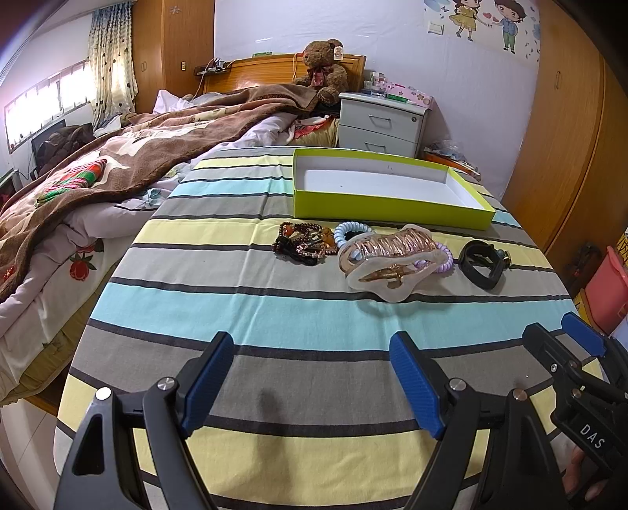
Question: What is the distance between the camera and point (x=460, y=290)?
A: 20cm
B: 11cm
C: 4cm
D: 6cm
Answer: A

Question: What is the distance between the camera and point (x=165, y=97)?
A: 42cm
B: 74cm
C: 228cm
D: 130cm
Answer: D

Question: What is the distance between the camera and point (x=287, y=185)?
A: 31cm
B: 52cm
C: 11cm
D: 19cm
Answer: A

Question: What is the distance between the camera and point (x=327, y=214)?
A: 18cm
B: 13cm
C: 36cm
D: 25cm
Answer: D

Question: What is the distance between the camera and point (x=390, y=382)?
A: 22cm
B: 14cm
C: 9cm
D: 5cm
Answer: B

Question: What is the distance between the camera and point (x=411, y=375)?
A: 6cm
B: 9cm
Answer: B

